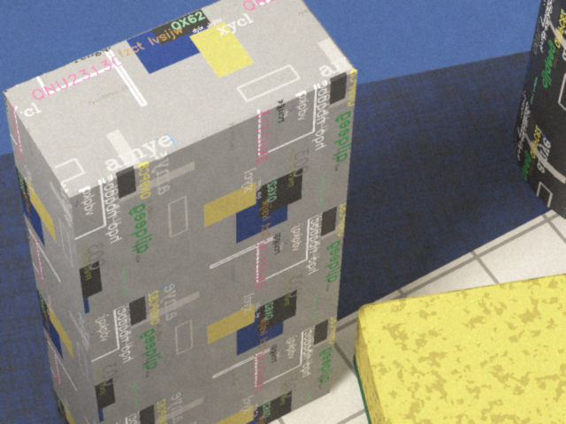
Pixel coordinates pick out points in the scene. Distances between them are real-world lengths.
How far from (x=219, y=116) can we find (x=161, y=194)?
0.088ft

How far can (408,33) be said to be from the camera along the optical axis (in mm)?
1725

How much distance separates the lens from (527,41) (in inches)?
67.79

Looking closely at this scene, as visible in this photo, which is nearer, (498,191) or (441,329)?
(441,329)

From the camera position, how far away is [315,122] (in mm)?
498

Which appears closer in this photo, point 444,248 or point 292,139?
point 292,139

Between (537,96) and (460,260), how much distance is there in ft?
0.223

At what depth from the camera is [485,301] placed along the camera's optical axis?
0.617 meters

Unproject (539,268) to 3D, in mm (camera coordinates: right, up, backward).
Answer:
(95, -21, -669)

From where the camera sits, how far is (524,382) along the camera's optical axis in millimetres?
600

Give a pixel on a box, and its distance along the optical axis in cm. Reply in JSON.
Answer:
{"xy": [190, 215], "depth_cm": 50.0}

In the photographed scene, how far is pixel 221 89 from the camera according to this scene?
484mm

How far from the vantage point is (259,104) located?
481 millimetres

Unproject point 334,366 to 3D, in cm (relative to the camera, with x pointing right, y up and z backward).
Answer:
(1.8, -5.5, -64.3)

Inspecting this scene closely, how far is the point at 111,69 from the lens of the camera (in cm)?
48.7

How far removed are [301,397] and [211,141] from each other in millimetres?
171

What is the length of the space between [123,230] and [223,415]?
0.135 m
